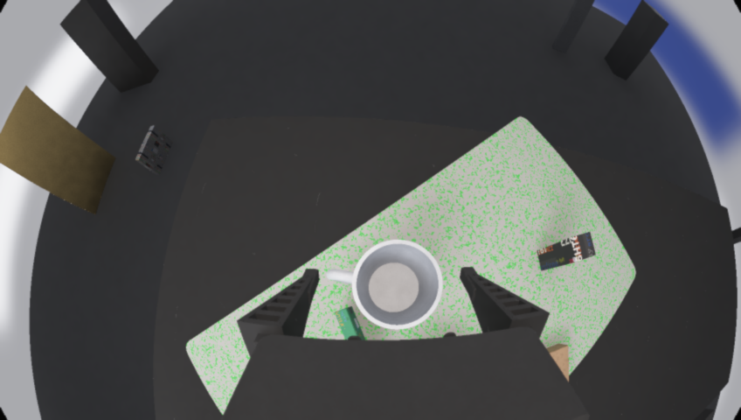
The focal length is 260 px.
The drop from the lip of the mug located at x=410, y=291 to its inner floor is 7 cm.
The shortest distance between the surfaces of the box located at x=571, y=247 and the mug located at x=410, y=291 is 15 cm.
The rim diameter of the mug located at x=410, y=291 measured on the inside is 7 cm.
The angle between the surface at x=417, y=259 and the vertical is 5 degrees.
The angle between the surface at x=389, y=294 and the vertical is 90 degrees.
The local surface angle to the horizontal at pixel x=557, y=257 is 90 degrees.
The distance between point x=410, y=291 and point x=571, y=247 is 19 cm.
